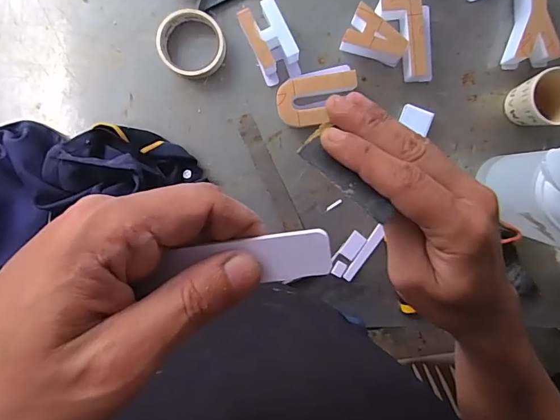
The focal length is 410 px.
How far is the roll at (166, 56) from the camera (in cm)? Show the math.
Opposite edges: (155, 44), (226, 44)
True size: about 9.9 cm
Size in pixels = 226 - 155 = 71 px
Distance from the camera = focal length * true size / size in pixels = 410 * 9.9 / 71 = 57.2 cm
